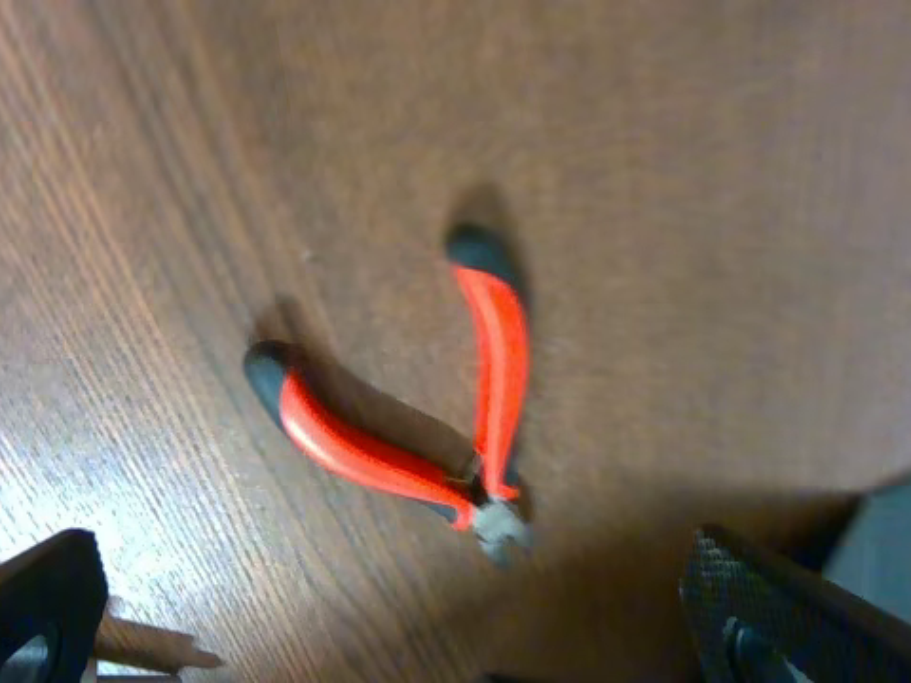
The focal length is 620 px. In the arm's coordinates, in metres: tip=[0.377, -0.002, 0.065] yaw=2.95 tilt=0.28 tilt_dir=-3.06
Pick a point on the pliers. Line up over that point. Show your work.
Pliers: at (344, 448)
Spot straight below the gripper: (320, 366)
Offset right in the image ≈ 0.004 m
Offset up in the image ≈ -0.019 m
Image right, in the arm's axes = (cos(yaw), sin(yaw)) = (cos(2.95), sin(2.95)) = (-0.982, 0.190)
Image up, in the arm's axes = (-sin(yaw), cos(yaw)) = (-0.190, -0.982)
Move = offset right · image right + offset up · image up = 0.004 · (-0.982, 0.190) + (-0.019) · (-0.190, -0.982) = (0.000, 0.019) m
Goal = tip + move = (0.377, -0.002) + (0.000, 0.019) = (0.377, 0.017) m
Length of the move = √(0.000² + 0.019²) = 0.019 m
Lined up before moving (within 0.02 m)? 0.019 < 0.02, so yes
